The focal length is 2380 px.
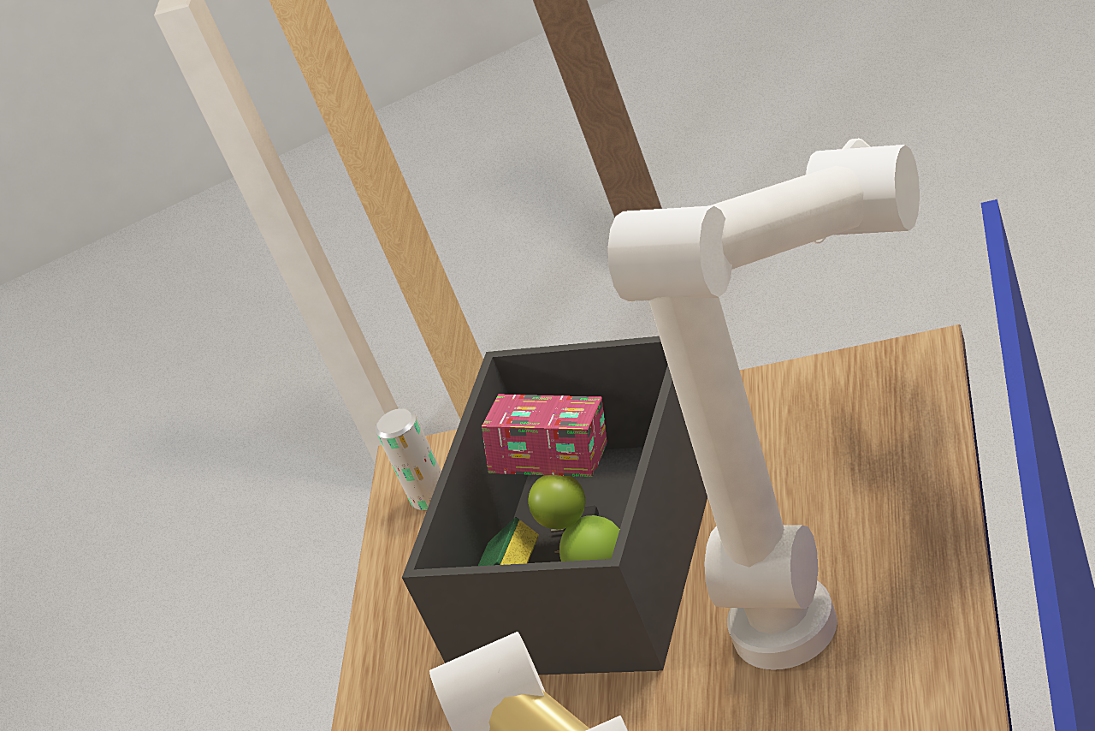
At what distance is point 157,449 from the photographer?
4.81m

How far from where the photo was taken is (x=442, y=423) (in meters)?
4.58

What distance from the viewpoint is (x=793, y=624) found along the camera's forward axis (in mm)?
2599

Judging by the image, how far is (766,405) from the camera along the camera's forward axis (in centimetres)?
295.1

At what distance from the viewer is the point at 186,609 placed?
439.9 centimetres

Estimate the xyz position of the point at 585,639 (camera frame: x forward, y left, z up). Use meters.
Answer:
(2.659, -0.043, -0.307)

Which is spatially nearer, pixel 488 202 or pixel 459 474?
pixel 459 474

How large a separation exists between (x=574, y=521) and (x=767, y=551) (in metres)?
0.30

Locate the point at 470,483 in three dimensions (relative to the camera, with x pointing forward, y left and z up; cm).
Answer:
(282.5, 9.2, -14.0)

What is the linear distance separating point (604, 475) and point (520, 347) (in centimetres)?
175.4

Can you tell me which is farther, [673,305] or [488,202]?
[488,202]

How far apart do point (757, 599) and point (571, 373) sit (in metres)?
0.47

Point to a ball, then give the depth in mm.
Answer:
(557, 501), 2737 mm

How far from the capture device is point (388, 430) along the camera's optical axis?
2.93 m

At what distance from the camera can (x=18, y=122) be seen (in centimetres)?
529.6

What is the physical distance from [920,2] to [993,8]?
17.7cm

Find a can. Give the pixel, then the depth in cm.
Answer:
(409, 455), 294.4 cm

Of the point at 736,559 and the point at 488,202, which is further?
the point at 488,202

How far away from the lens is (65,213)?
5449 mm
